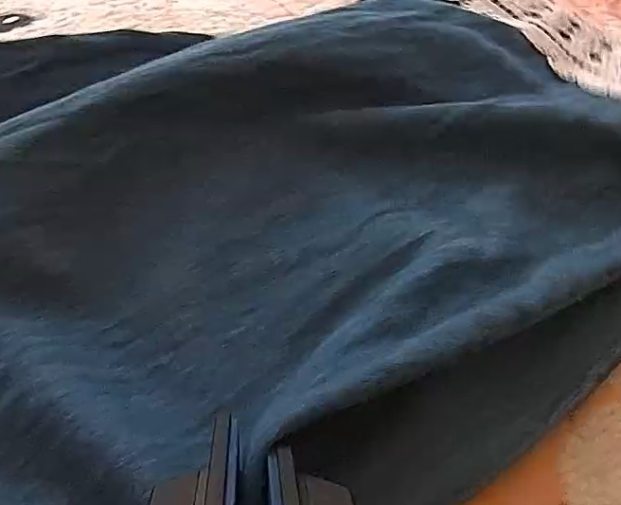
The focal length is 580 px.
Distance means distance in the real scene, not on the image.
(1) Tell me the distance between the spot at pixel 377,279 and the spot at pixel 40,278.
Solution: About 94 mm.
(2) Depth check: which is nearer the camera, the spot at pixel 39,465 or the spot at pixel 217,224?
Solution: The spot at pixel 39,465.
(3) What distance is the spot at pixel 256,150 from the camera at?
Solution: About 184 mm.
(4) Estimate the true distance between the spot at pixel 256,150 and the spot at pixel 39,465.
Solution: About 115 mm.
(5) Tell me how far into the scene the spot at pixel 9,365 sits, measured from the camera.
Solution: About 132 mm.
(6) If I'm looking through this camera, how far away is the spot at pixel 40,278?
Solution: About 149 mm.
